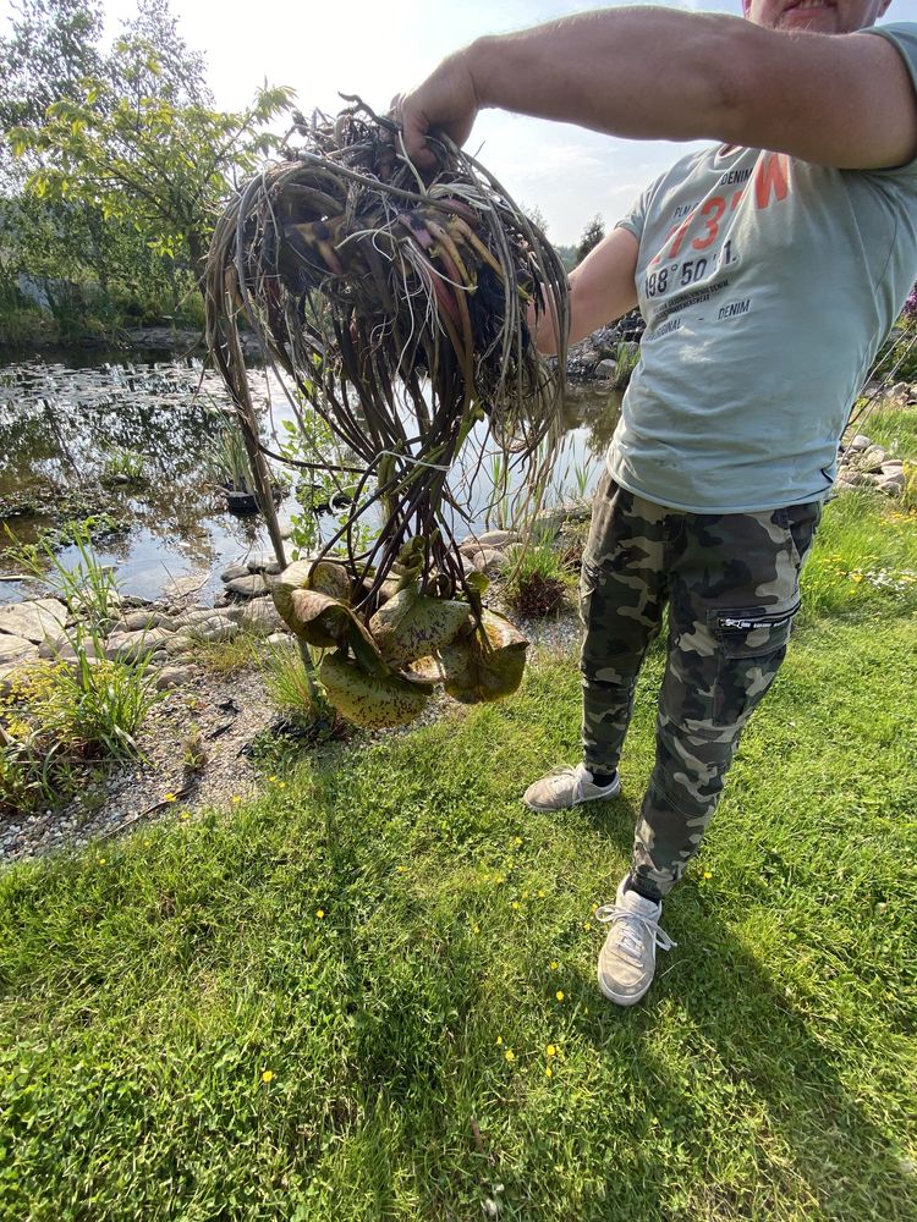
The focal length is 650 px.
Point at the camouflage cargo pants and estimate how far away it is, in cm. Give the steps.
Pixel: (701, 660)
Endpoints: (649, 891), (701, 517)
Apparent size = √((701 − 649)² + (891 − 517)²) = 378 px
Actual size ≈ 66.4 cm
Depth = focal length × actual size ÷ apparent size = 650 × 66.4 ÷ 378 = 114.2 cm
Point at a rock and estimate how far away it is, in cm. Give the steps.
Pixel: (202, 633)
Endpoints: (165, 647), (235, 623)
Apparent size = √((235 − 165)² + (647 − 623)²) = 74 px
Actual size ≈ 27.7 cm
Depth = focal length × actual size ÷ apparent size = 650 × 27.7 ÷ 74 = 243.3 cm
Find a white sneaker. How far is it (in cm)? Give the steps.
Pixel: (630, 946)
Endpoints: (624, 1005), (626, 879)
Apparent size = √((626 − 624)² + (1005 − 879)²) = 126 px
Actual size ≈ 25.5 cm
Depth = focal length × actual size ÷ apparent size = 650 × 25.5 ÷ 126 = 131.5 cm
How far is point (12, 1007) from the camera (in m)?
1.22
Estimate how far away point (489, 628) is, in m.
1.00
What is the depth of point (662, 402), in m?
1.05
